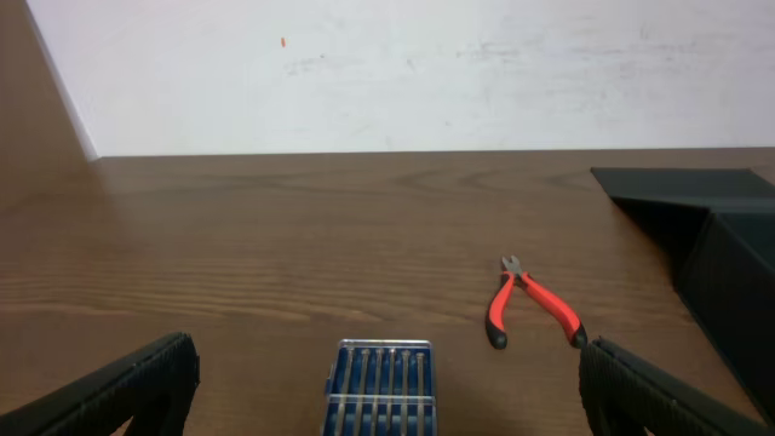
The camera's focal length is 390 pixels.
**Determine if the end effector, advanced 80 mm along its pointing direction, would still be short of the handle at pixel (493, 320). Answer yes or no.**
yes

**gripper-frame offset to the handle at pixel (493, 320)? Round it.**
Move 8 cm right, 13 cm down and 17 cm forward.

